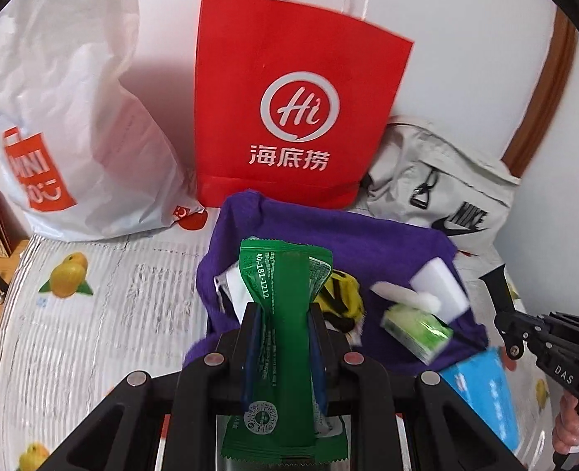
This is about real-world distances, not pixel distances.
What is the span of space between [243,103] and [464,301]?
34.6 cm

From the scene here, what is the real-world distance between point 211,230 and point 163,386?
0.865 ft

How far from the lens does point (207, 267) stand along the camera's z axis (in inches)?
9.43

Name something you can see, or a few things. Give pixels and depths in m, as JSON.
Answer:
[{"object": "green packet", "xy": [282, 331], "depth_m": 0.103}, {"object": "red paper bag", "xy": [286, 95], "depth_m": 0.237}]

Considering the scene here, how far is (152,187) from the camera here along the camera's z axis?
0.252 m

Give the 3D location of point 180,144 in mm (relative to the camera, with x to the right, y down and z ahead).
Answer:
(-150, -128, 316)

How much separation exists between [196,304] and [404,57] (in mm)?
354

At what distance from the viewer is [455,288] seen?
267 mm

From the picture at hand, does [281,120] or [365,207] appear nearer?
[281,120]

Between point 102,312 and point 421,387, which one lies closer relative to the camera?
point 421,387

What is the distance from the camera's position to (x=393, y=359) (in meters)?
0.239

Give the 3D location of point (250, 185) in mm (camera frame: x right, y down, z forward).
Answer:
(-50, -64, 323)

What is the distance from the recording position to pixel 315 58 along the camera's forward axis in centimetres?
20.9

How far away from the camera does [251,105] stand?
0.242 metres

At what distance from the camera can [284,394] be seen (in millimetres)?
82

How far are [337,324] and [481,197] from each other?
34.2cm

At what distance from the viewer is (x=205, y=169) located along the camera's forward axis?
298 mm

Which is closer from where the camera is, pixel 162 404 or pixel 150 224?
pixel 162 404
